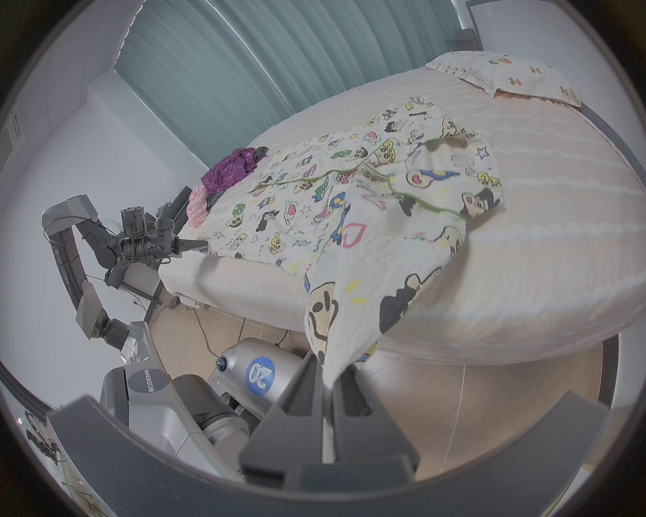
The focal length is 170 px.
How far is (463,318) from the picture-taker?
0.427 ft

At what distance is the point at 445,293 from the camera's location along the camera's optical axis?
5.58 inches

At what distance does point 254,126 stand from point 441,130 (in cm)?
203.1

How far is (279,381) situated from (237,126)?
2.32 meters

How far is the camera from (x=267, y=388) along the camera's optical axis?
0.33m

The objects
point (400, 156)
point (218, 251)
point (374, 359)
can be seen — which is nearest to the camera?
point (400, 156)

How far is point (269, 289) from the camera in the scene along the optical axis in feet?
0.86

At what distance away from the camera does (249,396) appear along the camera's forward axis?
0.34 m

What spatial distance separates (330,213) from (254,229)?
178 mm

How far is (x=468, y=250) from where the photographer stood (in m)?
0.14

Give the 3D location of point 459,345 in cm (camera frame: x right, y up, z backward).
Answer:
(14.7, -9.2, -14.4)

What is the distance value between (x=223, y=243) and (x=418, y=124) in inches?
20.33

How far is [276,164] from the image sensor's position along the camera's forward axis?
0.52 meters

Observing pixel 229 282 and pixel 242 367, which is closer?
pixel 229 282

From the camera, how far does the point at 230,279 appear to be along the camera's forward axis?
32.5cm

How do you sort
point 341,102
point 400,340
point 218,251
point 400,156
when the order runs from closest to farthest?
point 400,340, point 400,156, point 218,251, point 341,102

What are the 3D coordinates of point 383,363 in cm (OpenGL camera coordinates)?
(19.1, -32.4, -47.8)

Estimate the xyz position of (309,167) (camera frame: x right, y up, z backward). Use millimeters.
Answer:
(-33, 224, -396)

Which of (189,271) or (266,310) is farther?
(189,271)

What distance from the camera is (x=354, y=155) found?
31.6 centimetres

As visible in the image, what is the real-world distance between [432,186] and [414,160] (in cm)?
11.3

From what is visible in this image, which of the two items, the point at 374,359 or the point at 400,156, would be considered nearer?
the point at 400,156

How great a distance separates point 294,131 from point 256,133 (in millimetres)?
1310
